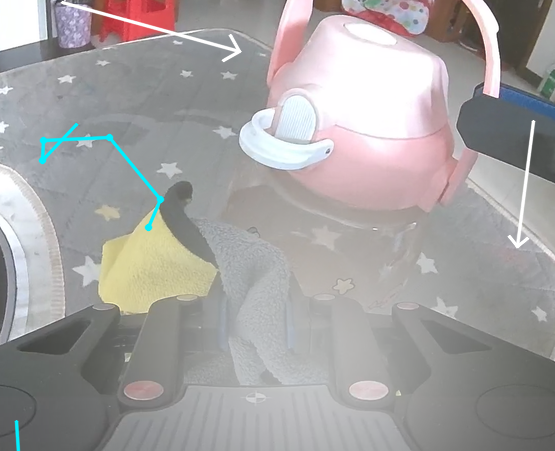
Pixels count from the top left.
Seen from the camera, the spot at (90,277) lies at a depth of 26 cm.
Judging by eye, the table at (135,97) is 44 cm from the camera.
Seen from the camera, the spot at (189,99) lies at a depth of 46 cm.
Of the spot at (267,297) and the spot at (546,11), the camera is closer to the spot at (267,297).
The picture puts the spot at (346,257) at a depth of 16 cm.
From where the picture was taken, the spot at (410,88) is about 13 cm away.
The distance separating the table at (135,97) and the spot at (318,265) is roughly 38 cm.
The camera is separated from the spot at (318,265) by 16 cm.
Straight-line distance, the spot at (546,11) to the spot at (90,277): 514 cm.
